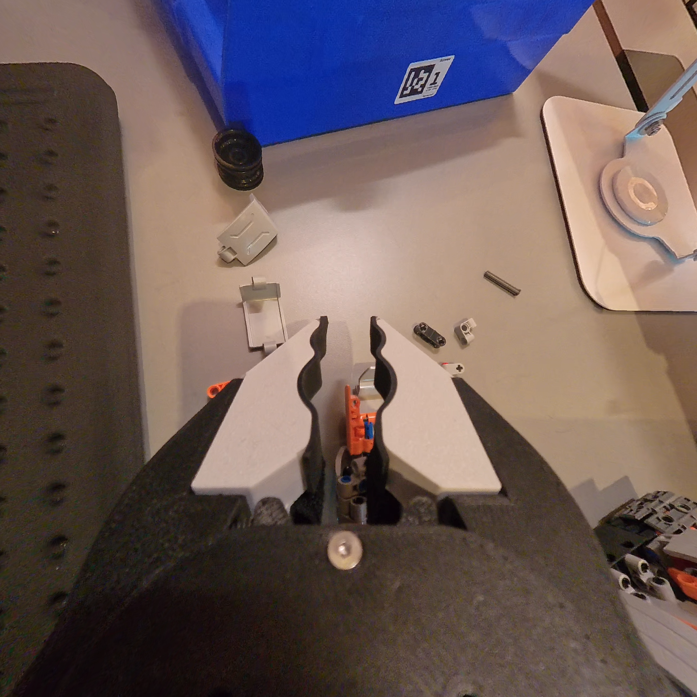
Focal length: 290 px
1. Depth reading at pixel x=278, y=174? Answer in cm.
Around 21.5 cm.
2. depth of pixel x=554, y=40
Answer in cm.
The camera is 23.9 cm from pixel x=554, y=40.
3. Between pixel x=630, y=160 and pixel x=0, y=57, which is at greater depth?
Pixel x=630, y=160 lies farther out.
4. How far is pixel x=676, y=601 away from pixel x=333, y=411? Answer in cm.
Just about 20.3 cm.
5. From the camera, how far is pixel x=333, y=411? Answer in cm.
I'd say 18.7 cm.
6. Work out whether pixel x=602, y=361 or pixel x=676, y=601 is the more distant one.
The farther one is pixel x=602, y=361.
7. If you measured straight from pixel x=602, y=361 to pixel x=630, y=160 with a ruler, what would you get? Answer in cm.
About 21.8 cm, straight-line.
